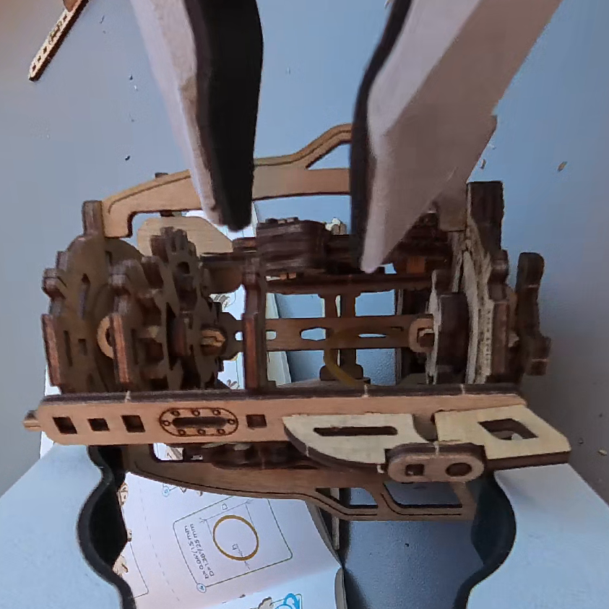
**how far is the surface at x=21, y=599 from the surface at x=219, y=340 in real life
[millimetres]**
61 millimetres

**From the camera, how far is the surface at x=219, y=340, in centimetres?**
12.0 centimetres

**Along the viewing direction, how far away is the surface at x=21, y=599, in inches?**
2.8 inches

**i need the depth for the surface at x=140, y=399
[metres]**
0.098 metres

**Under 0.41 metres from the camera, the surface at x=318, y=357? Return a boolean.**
True

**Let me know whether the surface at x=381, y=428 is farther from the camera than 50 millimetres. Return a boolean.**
True

